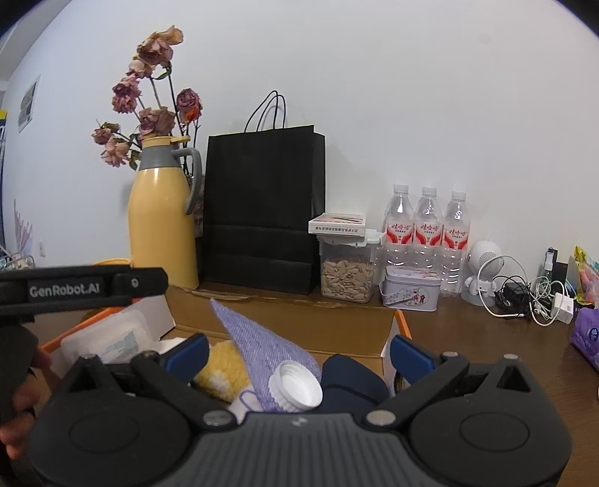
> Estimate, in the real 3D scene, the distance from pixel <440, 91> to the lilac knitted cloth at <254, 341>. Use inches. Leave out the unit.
24.5
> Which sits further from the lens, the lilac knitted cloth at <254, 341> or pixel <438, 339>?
pixel <438, 339>
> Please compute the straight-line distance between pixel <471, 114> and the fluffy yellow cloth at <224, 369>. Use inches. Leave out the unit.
26.1
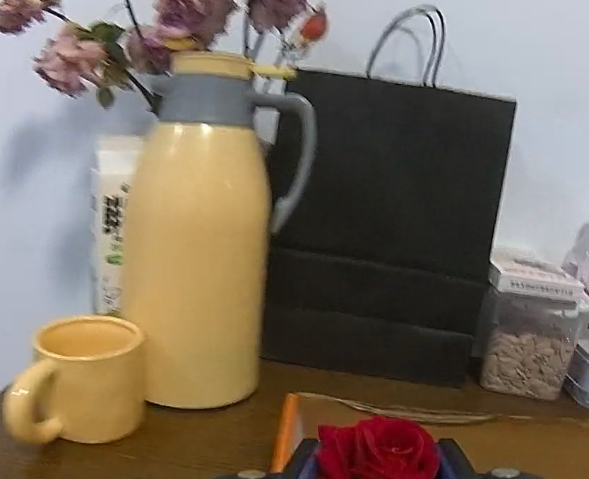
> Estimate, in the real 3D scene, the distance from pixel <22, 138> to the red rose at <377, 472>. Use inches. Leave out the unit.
31.2
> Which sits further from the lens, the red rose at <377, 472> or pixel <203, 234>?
pixel <203, 234>
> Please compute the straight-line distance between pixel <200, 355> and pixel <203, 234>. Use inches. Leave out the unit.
4.1
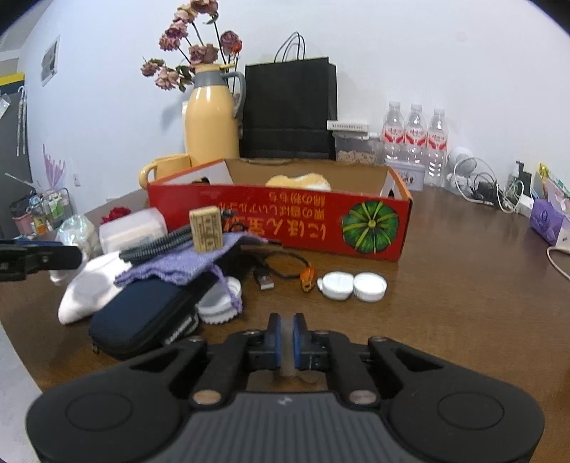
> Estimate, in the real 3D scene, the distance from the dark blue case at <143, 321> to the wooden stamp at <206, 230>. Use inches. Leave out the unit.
3.2
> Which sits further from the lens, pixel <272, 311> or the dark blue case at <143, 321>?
pixel <272, 311>
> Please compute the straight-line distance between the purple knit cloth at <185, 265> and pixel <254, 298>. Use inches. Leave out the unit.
2.8
